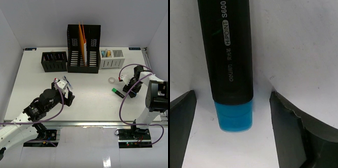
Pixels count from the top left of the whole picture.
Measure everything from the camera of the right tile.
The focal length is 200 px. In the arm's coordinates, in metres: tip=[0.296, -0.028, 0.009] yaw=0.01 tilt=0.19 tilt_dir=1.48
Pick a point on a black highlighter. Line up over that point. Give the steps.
Black highlighter: pixel (225, 43)
Going straight down, the gripper lands at: (232, 94)
Error right in the image ≈ -0.001 m
Error up in the image ≈ 0.053 m
Image right, in the arm's axes = (cos(yaw), sin(yaw)) = (cos(0.01), sin(0.01)) = (1.000, 0.010)
Image up, in the arm's axes = (-sin(yaw), cos(yaw)) = (-0.010, 1.000)
Move = error right × image right + error up × image up = -0.001 × (1.000, 0.010) + 0.053 × (-0.010, 1.000) = (-0.002, 0.053) m
Target = tip + move = (0.296, -0.028) + (-0.002, 0.053) = (0.294, 0.025) m
Distance to move = √((-0.002)² + 0.053²) = 0.053 m
Already lined up (within 0.02 m)? 0.053 ≥ 0.02, so no
